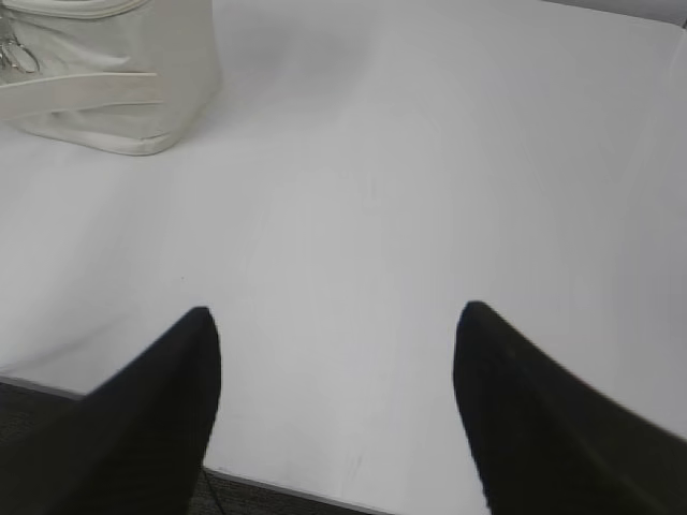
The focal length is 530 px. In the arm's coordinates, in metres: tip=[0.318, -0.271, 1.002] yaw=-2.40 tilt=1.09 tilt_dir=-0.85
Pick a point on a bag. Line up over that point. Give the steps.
Bag: pixel (107, 75)
Where the gripper would land: below the picture
Error right in the picture ~ -0.151 m
Error up in the picture ~ 0.263 m
Picture right, in the arm's axes = (cos(yaw), sin(yaw)) = (cos(-2.40), sin(-2.40)) = (-0.737, -0.675)
Picture up, in the arm's axes = (-sin(yaw), cos(yaw)) = (0.675, -0.737)
Move = error right * picture right + error up * picture up = -0.151 * (-0.737, -0.675) + 0.263 * (0.675, -0.737) = (0.289, -0.092) m
Goal = tip + move = (0.318, -0.271) + (0.289, -0.092) = (0.607, -0.363) m
Length of the move = sqrt(0.289**2 + (-0.092)**2) = 0.303 m
Lined up before the move (within 0.02 m)? 0.303 >= 0.02, so no
